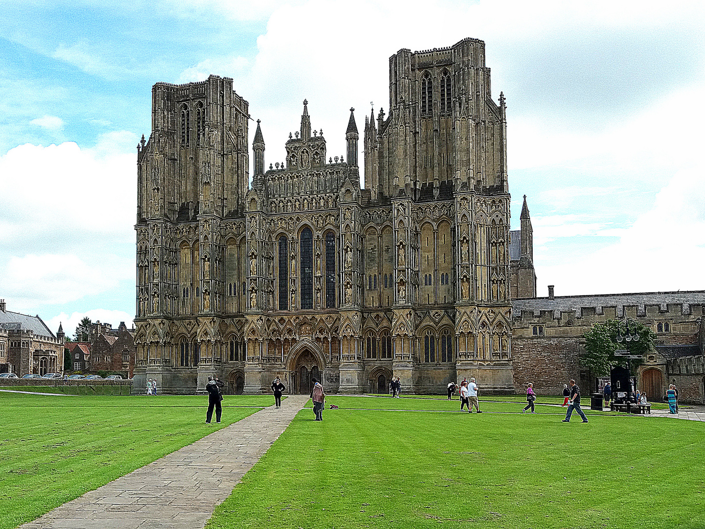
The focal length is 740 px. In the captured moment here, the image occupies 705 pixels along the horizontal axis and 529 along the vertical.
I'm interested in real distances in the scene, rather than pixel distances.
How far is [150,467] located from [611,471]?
957 centimetres

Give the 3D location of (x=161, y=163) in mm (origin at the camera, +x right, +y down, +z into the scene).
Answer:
(-18967, -9984, 73270)

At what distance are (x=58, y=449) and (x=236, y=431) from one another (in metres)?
6.61

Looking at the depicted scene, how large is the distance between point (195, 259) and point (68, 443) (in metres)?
52.7

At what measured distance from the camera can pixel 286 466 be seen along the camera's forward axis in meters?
15.7

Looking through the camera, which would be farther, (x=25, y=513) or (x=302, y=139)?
(x=302, y=139)

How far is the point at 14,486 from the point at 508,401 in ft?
130

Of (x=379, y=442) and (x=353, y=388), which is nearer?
(x=379, y=442)

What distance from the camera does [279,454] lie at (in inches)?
693

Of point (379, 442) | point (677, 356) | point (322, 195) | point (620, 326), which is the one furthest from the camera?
point (322, 195)

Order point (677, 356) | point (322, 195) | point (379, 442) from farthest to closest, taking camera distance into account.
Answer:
point (322, 195) → point (677, 356) → point (379, 442)

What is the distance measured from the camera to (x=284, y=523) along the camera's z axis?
10390 mm

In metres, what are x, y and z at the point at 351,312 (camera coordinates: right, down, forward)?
(-0.11, 4.17, 64.06)

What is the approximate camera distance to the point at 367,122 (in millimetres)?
68077

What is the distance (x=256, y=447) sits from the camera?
19182mm

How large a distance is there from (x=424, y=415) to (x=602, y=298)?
40371 millimetres

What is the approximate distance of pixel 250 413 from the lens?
33.2 m

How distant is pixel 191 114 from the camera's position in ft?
248

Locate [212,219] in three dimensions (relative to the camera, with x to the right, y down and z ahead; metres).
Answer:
(-13.16, -4.22, 69.57)

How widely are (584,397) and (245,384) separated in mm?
28758

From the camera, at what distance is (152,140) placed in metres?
73.7

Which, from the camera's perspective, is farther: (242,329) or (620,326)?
(242,329)

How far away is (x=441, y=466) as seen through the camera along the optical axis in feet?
52.1
